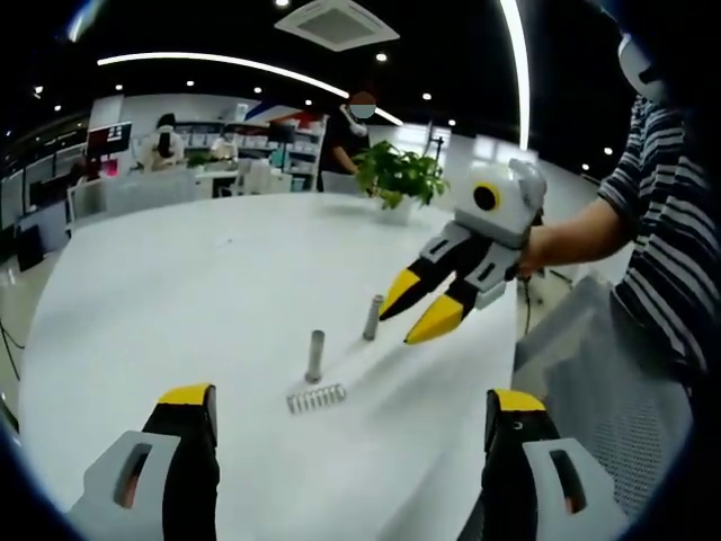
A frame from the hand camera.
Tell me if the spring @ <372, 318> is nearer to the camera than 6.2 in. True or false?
false

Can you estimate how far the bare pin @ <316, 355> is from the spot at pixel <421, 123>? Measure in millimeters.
5491 mm

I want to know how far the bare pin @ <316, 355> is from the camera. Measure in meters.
0.198 m

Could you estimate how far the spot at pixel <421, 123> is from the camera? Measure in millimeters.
4253 mm

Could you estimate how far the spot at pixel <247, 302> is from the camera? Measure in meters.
0.304 m

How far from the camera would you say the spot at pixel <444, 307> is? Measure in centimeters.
17.3 cm

